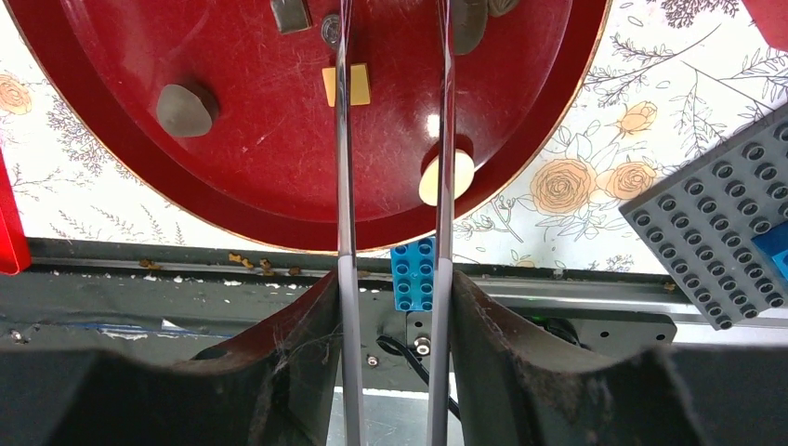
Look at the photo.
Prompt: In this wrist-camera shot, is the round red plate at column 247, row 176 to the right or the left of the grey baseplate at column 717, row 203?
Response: left

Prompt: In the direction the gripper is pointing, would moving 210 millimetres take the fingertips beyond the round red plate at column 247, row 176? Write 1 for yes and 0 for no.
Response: 1

